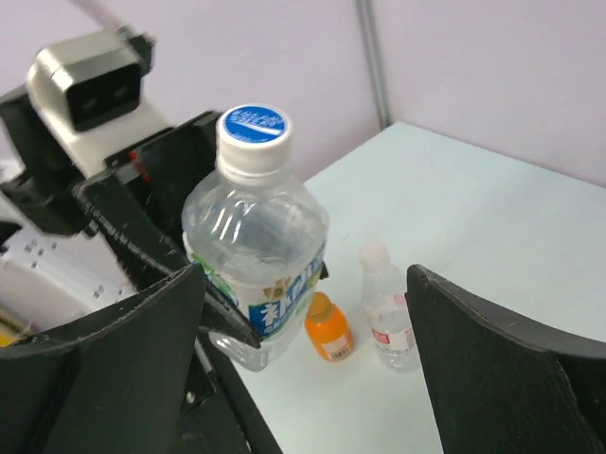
Ranked by vertical place in the image, with rank 1 nearest the top edge, which of the blue-white label at <251, 123> or the bottle at <256, 227> has the lower-numbered rank?
The blue-white label.

Trimming the image upward from its lower edge, which of the blue-white label at <251, 123> or the bottle at <256, 227> is the first to be trimmed off?
The bottle.

